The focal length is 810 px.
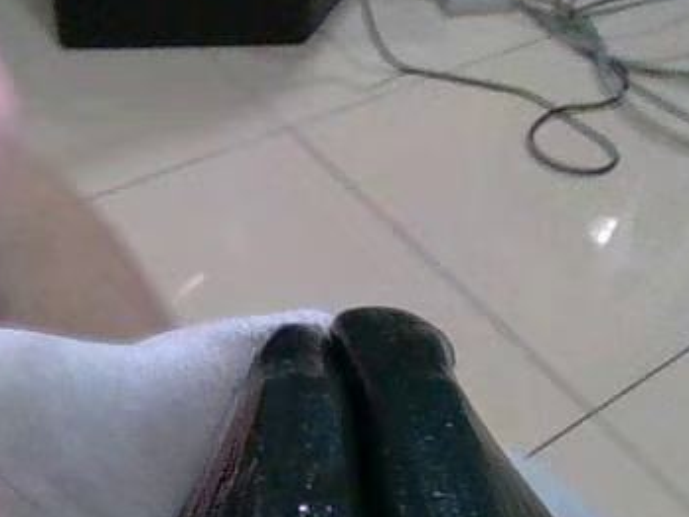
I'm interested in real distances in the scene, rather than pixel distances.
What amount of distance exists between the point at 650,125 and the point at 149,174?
0.73 m

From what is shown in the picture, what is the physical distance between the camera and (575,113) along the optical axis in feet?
3.99

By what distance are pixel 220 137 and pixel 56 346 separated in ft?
3.21

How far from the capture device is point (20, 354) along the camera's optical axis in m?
0.11

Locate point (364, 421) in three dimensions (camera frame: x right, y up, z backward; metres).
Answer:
(0.002, -0.015, -0.074)

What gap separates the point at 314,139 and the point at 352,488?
3.419 ft

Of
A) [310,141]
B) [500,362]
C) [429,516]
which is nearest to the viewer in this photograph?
[429,516]

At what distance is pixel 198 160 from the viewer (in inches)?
40.51

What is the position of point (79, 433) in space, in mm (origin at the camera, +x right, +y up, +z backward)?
(-35, -23, -103)

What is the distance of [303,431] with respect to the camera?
69 millimetres

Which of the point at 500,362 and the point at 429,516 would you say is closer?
the point at 429,516

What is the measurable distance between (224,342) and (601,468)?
0.79 m

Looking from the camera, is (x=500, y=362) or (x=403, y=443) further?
(x=500, y=362)

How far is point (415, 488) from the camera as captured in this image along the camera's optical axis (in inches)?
2.48

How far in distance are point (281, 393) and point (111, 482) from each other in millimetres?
40

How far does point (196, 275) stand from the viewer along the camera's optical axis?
899mm

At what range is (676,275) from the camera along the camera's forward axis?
3.321 ft

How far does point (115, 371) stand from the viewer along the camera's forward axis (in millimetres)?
106

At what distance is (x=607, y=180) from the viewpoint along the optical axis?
111.7cm

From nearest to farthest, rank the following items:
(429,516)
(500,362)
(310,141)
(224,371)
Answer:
(429,516) → (224,371) → (500,362) → (310,141)

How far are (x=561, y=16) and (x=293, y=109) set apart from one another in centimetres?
54.6

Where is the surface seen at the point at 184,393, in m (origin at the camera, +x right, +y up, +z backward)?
(-0.021, -0.018, -0.102)

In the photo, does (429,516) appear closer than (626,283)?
Yes
